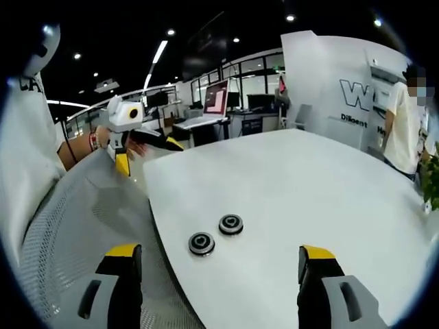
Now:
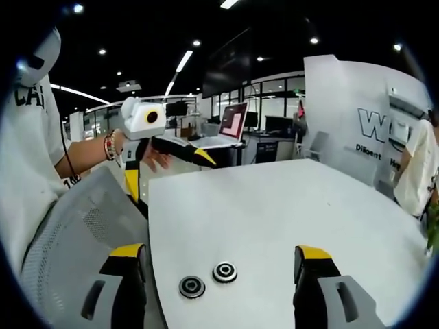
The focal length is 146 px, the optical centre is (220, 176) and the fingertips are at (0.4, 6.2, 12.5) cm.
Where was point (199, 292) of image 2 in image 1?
[208, 248]
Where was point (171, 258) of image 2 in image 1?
[176, 220]
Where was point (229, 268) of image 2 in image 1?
[234, 219]
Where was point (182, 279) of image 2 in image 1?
[191, 237]
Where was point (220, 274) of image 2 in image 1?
[226, 226]
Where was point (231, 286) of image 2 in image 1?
[238, 238]
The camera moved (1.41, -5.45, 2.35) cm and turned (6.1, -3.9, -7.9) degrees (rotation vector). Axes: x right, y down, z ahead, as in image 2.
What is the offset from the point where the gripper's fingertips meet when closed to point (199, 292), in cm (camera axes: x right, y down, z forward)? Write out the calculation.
In image 1: (208, 248)
Lens distortion: too large to triangulate
Depth by eye ≈ 17.2 cm
Right of the camera ≈ -3.4 cm
Down from the camera ≈ 18.2 cm
Offset = (right, down, depth) - fingertips = (-3.4, 18.2, 17.2) - (0.4, 6.2, 12.5) = (-3.8, 12.0, 4.7) cm
Would closing now pinch that exact spot? no
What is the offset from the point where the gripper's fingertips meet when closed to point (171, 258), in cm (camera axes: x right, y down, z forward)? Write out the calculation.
In image 1: (176, 220)
Lens distortion: too large to triangulate
Depth by eye ≈ 25.2 cm
Right of the camera ≈ -9.9 cm
Down from the camera ≈ 16.6 cm
Offset = (right, down, depth) - fingertips = (-9.9, 16.6, 25.2) - (0.4, 6.2, 12.5) = (-10.3, 10.4, 12.7) cm
Would closing now pinch that exact spot? no
